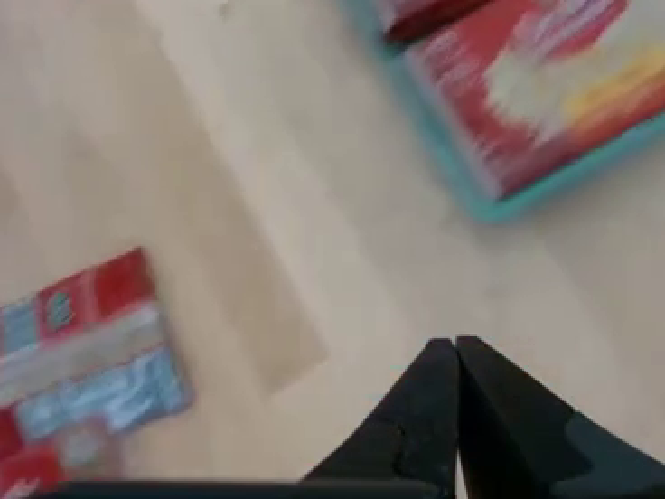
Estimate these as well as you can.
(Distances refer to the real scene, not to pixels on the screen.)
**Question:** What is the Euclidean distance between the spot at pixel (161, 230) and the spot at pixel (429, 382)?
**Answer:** approximately 33.9 cm

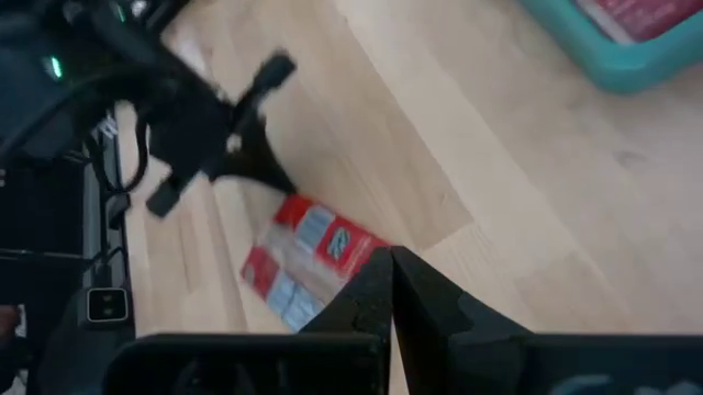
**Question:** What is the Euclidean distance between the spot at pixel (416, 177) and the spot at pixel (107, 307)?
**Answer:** approximately 40.5 cm

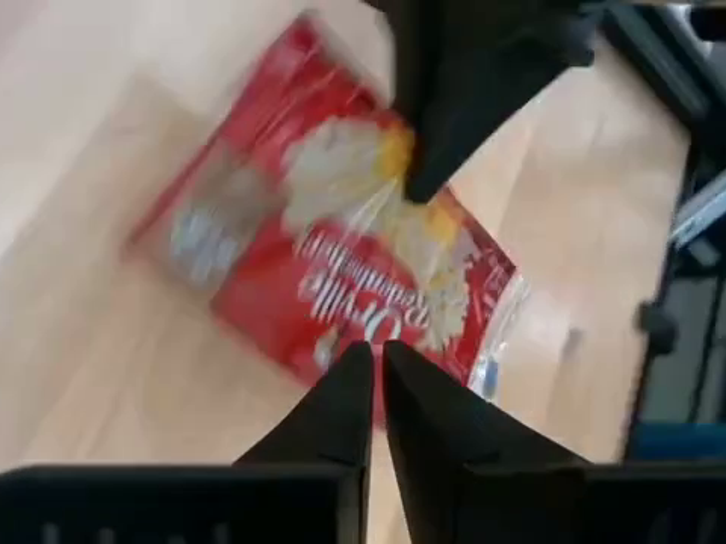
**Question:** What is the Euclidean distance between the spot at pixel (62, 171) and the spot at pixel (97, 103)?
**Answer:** approximately 3.6 cm

